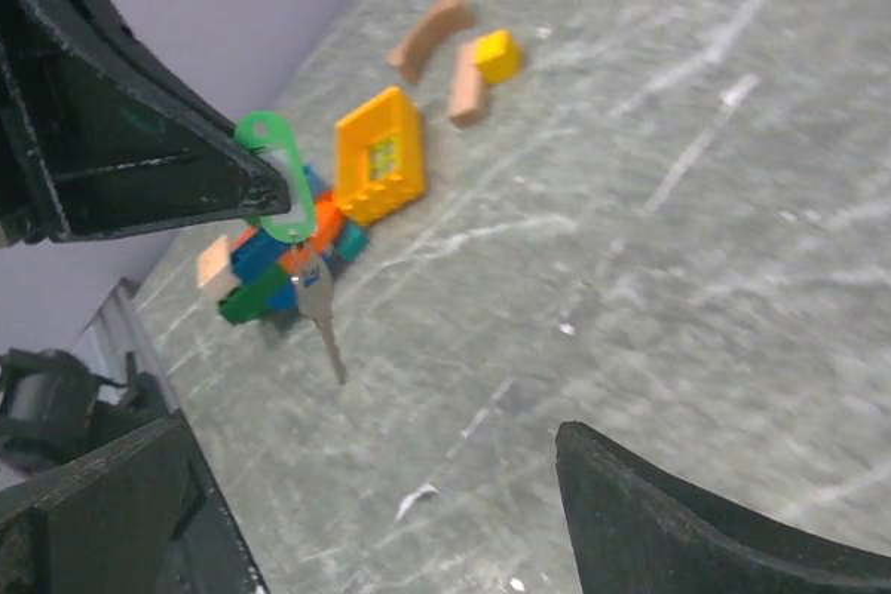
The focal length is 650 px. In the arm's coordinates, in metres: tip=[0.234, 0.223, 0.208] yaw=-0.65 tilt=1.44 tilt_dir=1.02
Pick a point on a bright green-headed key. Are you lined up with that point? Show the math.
Bright green-headed key: at (287, 229)
Going straight down, the gripper lands at: (661, 579)
Offset right in the image ≈ -0.056 m
Offset up in the image ≈ 0.105 m
Image right, in the arm's axes = (cos(yaw), sin(yaw)) = (cos(-0.65), sin(-0.65)) = (0.796, -0.605)
Image up, in the arm's axes = (-sin(yaw), cos(yaw)) = (0.605, 0.796)
Move = offset right × image right + offset up × image up = -0.056 × (0.796, -0.605) + 0.105 × (0.605, 0.796) = (0.019, 0.117) m
Target = tip + move = (0.234, 0.223) + (0.019, 0.117) = (0.253, 0.340) m
Distance to move = √(0.019² + 0.117²) = 0.119 m
Lined up (within 0.02 m)? 0.119 ≥ 0.02, so no
